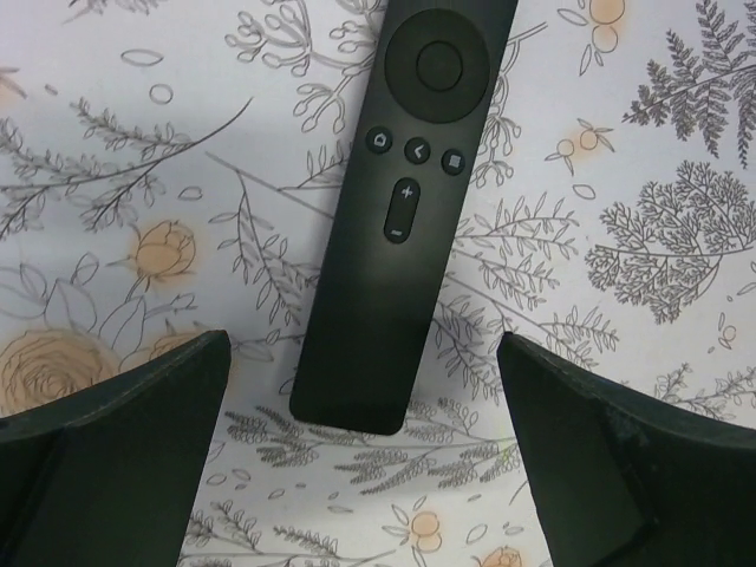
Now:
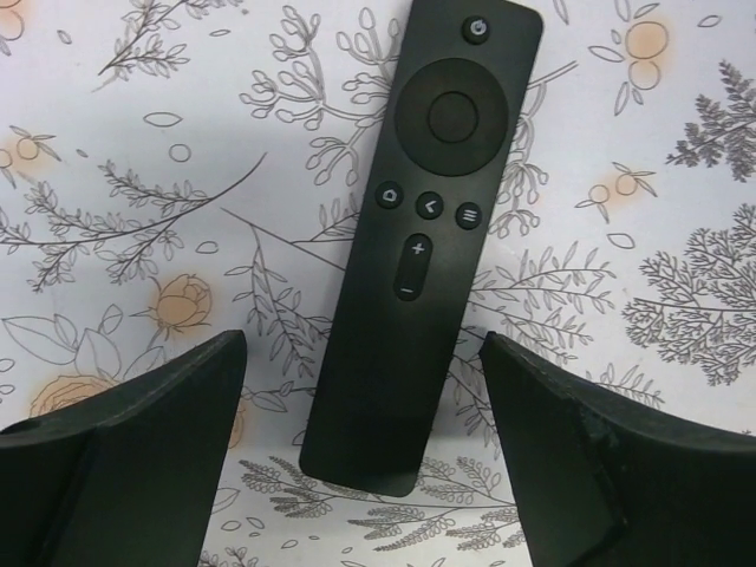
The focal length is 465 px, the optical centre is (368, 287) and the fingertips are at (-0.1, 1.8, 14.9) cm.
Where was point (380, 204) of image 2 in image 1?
[371, 149]
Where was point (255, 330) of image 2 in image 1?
[241, 278]
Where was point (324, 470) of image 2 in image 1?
[313, 416]
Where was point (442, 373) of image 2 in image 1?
[427, 322]
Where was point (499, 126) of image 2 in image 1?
[481, 77]
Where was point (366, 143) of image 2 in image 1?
[353, 91]
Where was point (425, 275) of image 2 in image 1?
[413, 219]
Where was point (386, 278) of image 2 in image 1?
[377, 220]
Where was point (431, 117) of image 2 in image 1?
[419, 65]
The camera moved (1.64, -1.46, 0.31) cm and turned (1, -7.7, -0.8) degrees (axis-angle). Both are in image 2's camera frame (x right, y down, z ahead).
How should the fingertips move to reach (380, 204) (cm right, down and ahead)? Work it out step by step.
In image 1: (371, 149)
Lens distortion: small
Without the rotation = (371, 149) rotated by (-1, 7.7, 0.8) degrees = (436, 157)
Parallax in x = 436 - 380 = 56 px
Pixels from centre = 436 - 368 = 68 px
Depth = (focal length × move right - pixels from centre × move ahead) / parallax = (465 × 1.64 - 68 × 0.31) / 56 = (762.6 - 21.08) / 56 = 741.52 / 56 = 13.2 cm
Right of the camera = (x - centre x) × depth / focal length = (380 - 368) × 13.2 / 465 = 0.3 cm
Down from the camera = (y - centre y) × depth / focal length = (204 - 287) × 13.2 / 465 = -2.4 cm
From the fingertips = (right, down, depth) - fingertips = (0.3, -2.4, 13.2) - (-0.1, 1.8, 14.9) = (0.4, -4.2, -1.7) cm
Is that point where the fingertips would close? no
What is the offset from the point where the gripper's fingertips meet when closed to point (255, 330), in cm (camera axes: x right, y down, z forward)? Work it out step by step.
In image 1: (241, 278)
Lens distortion: small
Without the rotation = (241, 278) rotated by (-1, 7.7, 0.8) degrees = (306, 285)
Parallax in x = 306 - 255 = 51 px
Pixels from centre = 306 - 368 = -62 px
Depth = (focal length × move right - pixels from centre × move ahead) / parallax = (465 × 1.64 - (-62) × 0.31) / 51 = (762.6 - (-19.22)) / 51 = 781.82 / 51 = 15.3 cm
Right of the camera = (x - centre x) × depth / focal length = (255 - 368) × 15.3 / 465 = -3.7 cm
Down from the camera = (y - centre y) × depth / focal length = (330 - 287) × 15.3 / 465 = 1.4 cm
From the fingertips = (right, down, depth) - fingertips = (-3.7, 1.4, 15.3) - (-0.1, 1.8, 14.9) = (-3.6, -0.4, 0.4) cm
Is that point where the fingertips would close? maybe
